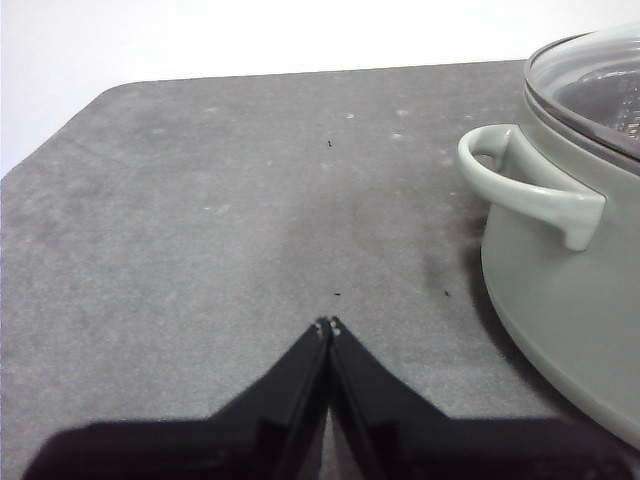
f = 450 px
How far is pixel (217, 86) beyond pixel (442, 308) as seen from the camera? Use a full sentence.
Answer: The front-to-back separation from pixel (442, 308) back to pixel (217, 86) is 0.397 m.
Am I right that pixel (241, 334) is closer to the camera than pixel (289, 61), or not? Write 1 for yes and 0 for no.
Answer: 1
camera distance: pixel (506, 363) less than pixel (295, 41)? Write 1 for yes and 0 for no.
Answer: 1
Depth reading at pixel (268, 348)? Use a full sentence.
Answer: Looking through the camera, pixel (268, 348) is about 0.273 m away.
